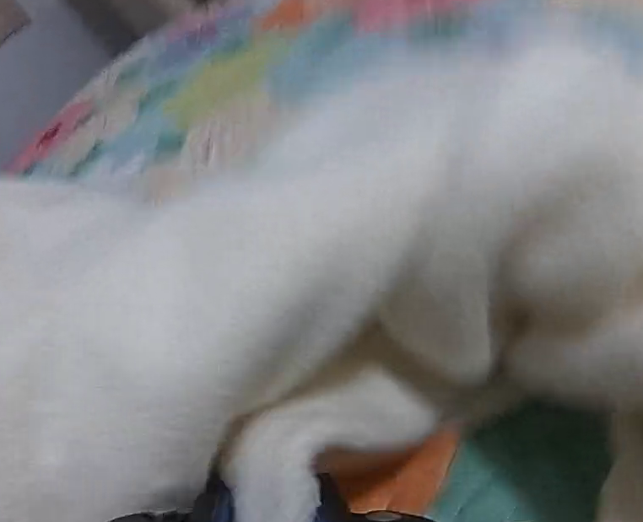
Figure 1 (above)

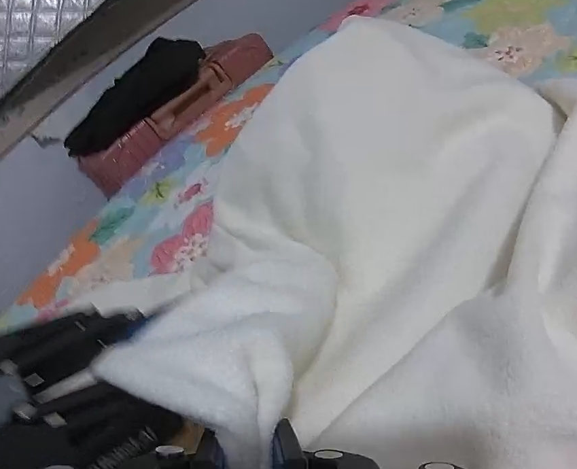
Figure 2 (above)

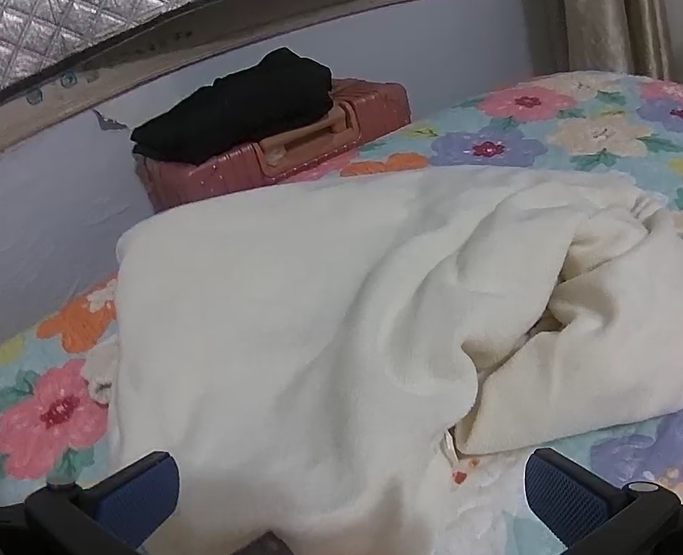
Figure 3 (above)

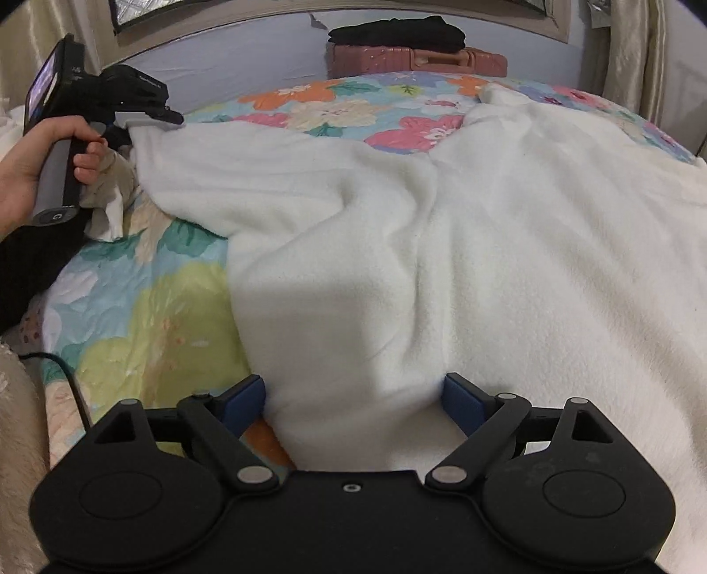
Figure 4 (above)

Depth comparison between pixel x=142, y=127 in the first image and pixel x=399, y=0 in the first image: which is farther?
pixel x=142, y=127 in the first image
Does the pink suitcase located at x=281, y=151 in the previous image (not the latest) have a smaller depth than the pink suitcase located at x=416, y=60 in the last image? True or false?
false
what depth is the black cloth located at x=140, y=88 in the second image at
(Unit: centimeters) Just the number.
90.3
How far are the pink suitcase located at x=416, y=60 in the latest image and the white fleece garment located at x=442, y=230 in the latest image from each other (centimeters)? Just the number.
63.8
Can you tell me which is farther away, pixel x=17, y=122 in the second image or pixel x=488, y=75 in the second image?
pixel x=17, y=122 in the second image
